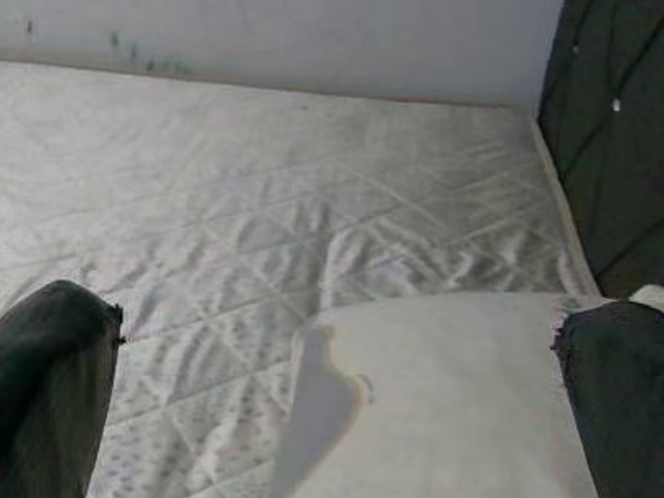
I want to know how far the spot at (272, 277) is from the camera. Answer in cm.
78.2cm
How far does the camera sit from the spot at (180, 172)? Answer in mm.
995mm
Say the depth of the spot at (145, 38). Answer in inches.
53.0in
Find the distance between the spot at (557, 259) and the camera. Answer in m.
0.854m
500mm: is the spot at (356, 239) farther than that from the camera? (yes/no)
Yes
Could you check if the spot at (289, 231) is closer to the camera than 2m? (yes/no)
Yes
